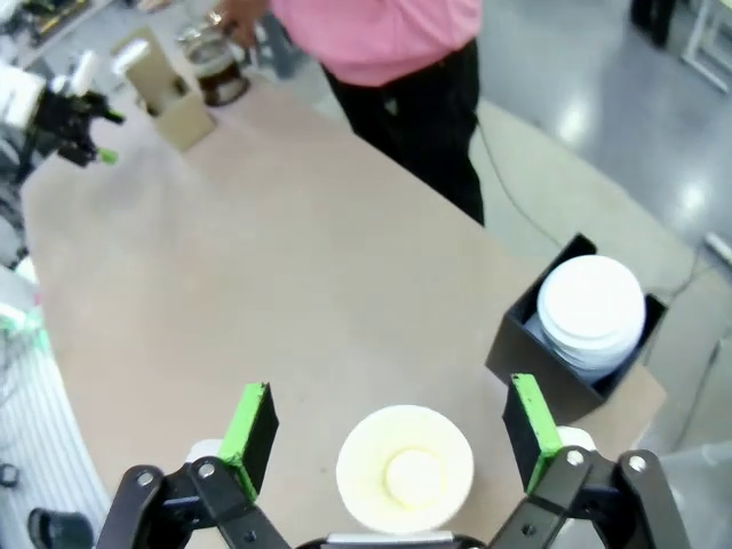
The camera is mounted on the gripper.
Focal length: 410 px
**what depth is point (58, 363) at**
521 mm

**How far into the scene is the lidless cup @ (404, 469), counting from the camera?**
258 mm

**Which has the larger distance to the camera, point (569, 415) or point (41, 104)?**
point (41, 104)

**From the camera, how far is point (77, 352)?**
523 mm

